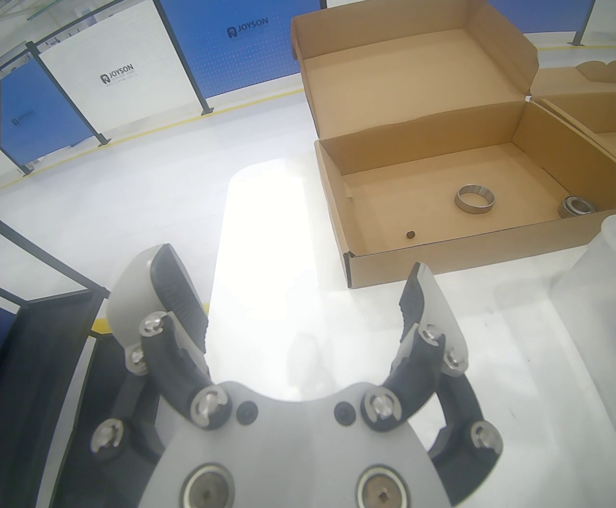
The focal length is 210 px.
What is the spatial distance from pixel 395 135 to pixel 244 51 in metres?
2.47

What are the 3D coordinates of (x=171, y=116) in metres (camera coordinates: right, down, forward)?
(-1.357, -1.470, 2.328)

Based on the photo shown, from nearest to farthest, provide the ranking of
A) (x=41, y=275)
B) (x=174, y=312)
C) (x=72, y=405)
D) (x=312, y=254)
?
(x=174, y=312) → (x=312, y=254) → (x=72, y=405) → (x=41, y=275)

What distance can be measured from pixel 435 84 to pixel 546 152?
18.8cm

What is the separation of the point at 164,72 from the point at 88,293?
243.5 cm

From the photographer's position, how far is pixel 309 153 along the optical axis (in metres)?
0.44

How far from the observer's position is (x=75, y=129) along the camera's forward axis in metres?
2.37

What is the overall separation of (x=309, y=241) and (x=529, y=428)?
268 mm

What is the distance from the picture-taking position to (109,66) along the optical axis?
2.00m

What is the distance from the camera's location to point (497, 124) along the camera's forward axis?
33.2cm

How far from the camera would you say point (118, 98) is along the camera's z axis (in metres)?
2.19

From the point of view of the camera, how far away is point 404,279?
254 mm

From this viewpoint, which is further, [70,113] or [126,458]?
[70,113]

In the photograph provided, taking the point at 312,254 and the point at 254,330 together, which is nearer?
the point at 254,330

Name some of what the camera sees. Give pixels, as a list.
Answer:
- loose ring [474, 199]
- translucent container [587, 289]
- bearing [576, 206]

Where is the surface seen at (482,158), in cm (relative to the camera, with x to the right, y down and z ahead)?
(29.8, -14.9, 34.4)

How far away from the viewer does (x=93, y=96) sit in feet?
7.08

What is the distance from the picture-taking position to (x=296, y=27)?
37.1cm
